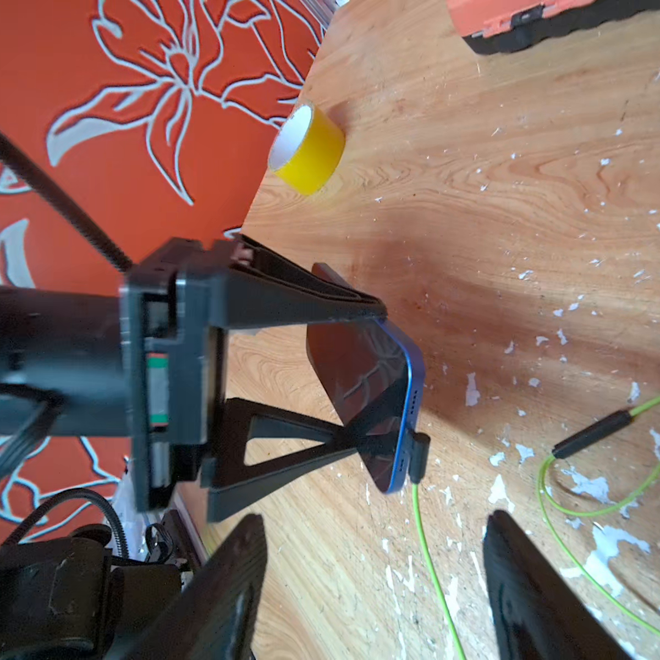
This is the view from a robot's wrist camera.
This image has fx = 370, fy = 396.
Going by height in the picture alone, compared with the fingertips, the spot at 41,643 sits lower.
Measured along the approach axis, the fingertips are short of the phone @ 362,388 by 4 inches.
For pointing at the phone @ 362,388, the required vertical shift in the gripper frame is down.
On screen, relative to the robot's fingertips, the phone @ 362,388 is higher.
